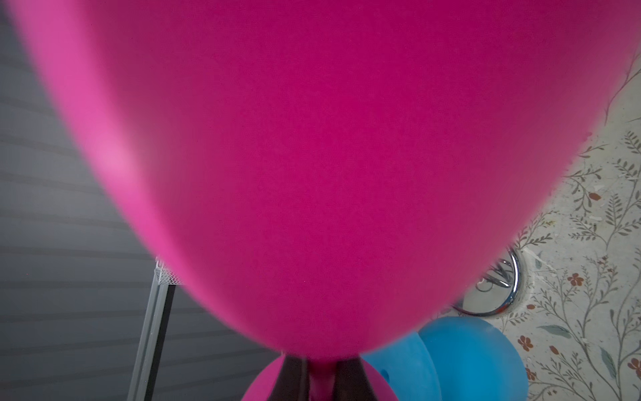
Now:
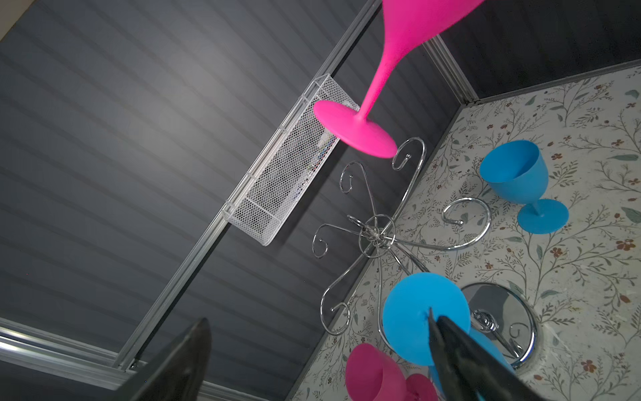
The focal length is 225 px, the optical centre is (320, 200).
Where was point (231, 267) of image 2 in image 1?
[200, 315]
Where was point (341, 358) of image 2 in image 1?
hidden
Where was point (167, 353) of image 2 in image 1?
on the gripper
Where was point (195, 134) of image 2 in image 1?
[76, 198]
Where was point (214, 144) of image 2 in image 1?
[108, 199]
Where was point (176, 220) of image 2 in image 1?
[106, 303]
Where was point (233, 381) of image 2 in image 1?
out of view
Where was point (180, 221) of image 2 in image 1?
[112, 301]
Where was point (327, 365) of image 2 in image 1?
hidden
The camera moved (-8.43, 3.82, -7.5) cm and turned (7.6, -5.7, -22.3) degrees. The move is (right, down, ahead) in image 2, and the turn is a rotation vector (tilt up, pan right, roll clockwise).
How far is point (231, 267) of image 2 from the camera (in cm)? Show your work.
In image 1: (200, 315)
Lens distortion: small, but non-square pixels can throw off triangulation
Estimated depth ≈ 61.1 cm
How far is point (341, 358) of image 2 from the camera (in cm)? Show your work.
In image 1: hidden, so can't triangulate
Estimated depth ≈ 62.2 cm
